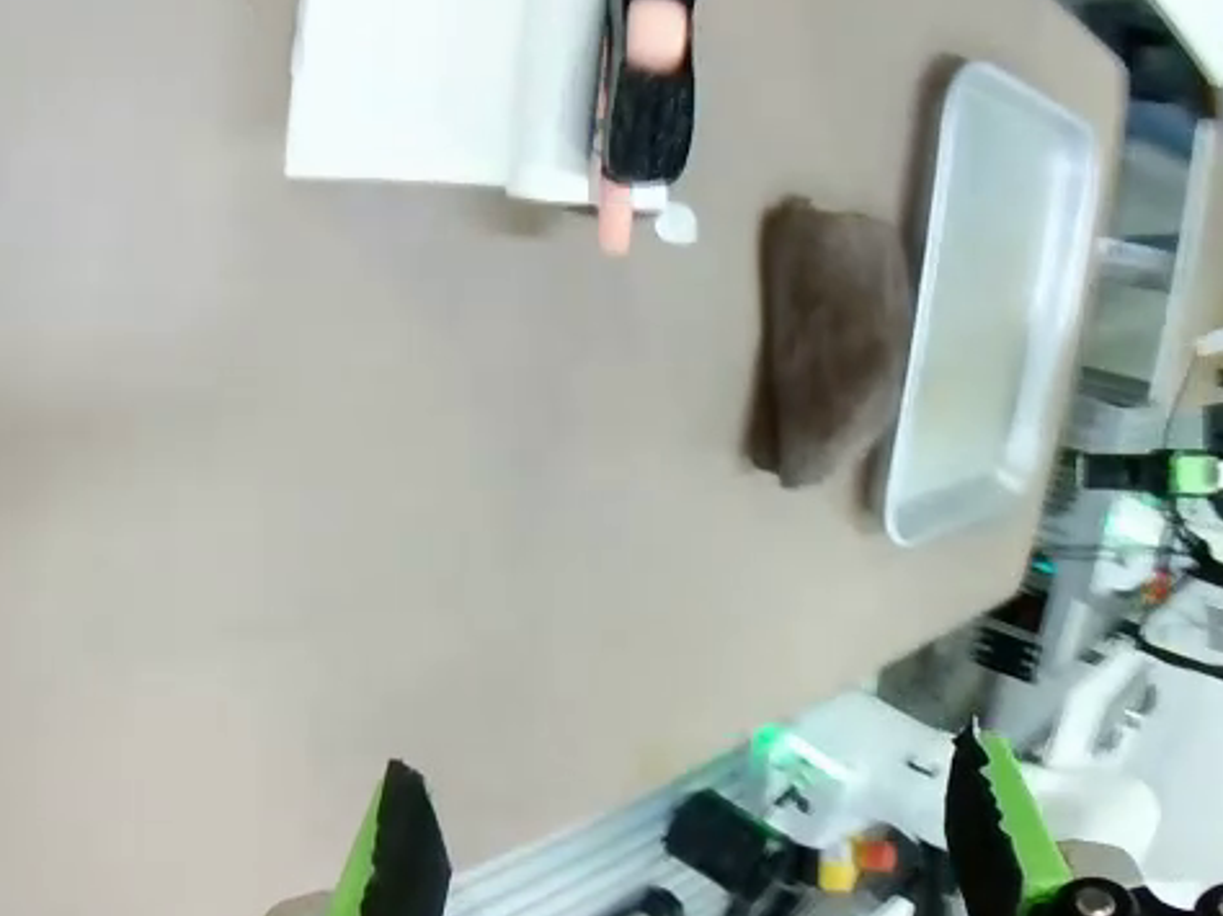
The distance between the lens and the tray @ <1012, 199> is 713 mm.
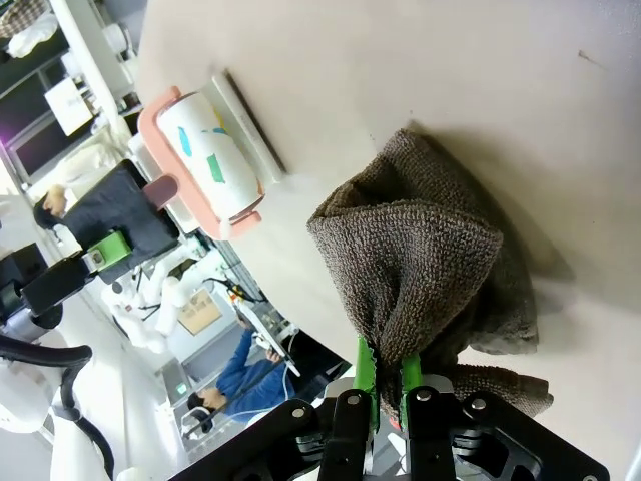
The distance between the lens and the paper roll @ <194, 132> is 247 mm.
